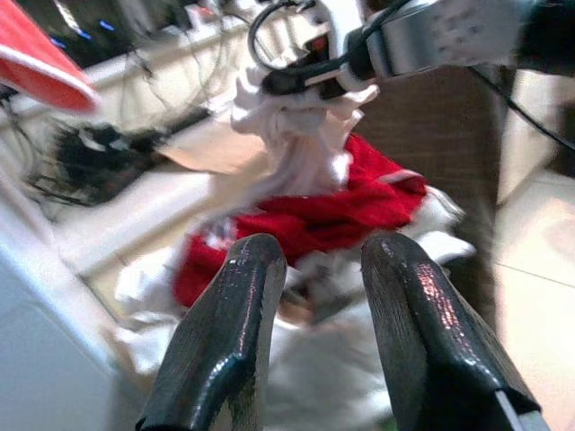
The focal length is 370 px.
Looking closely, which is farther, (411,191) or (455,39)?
(411,191)

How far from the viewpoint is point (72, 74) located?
1.183ft

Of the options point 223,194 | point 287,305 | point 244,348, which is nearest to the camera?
point 244,348

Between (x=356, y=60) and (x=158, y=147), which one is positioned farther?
(x=158, y=147)

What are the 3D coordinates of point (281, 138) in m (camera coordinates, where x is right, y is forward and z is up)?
(-0.012, 0.396, 0.090)

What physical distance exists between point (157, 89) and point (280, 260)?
1.008 m

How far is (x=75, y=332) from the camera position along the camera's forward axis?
1.077ft

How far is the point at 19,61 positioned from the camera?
0.321m

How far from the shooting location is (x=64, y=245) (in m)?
0.547

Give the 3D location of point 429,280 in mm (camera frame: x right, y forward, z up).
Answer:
(26, 69, -12)

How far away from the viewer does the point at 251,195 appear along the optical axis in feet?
1.398

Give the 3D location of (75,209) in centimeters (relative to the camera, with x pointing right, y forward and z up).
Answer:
(-42.0, 68.7, 2.1)

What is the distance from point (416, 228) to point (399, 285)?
0.404 m

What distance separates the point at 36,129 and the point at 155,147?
0.303 m

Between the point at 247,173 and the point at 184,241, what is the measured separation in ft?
1.120

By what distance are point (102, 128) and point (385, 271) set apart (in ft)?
3.001

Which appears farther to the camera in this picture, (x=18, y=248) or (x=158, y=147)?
(x=158, y=147)

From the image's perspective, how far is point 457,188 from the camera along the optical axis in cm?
49.4

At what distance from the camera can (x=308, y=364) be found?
0.342m

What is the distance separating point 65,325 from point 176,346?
0.326 m

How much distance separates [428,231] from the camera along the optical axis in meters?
0.459

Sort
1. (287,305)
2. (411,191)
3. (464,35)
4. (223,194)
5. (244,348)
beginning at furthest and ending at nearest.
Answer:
(223,194), (411,191), (287,305), (464,35), (244,348)

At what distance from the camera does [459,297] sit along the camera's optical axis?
6.7cm
